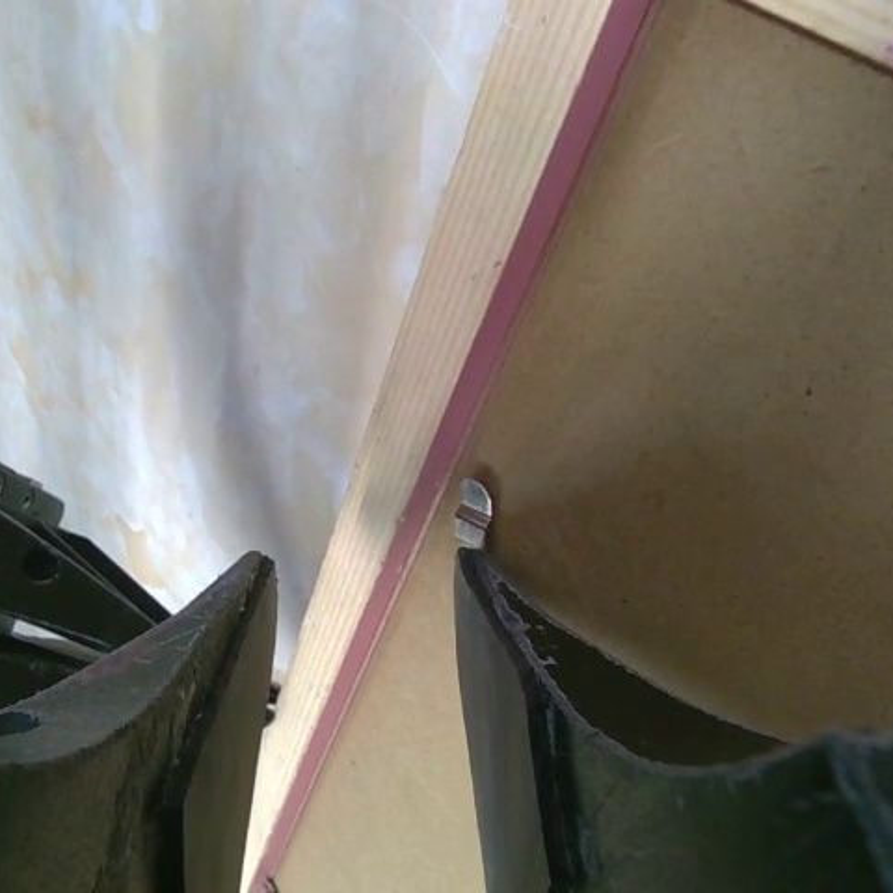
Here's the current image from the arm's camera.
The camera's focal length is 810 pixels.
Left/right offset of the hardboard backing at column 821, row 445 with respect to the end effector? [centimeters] right by 5.9
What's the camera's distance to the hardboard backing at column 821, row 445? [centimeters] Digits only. 10.0
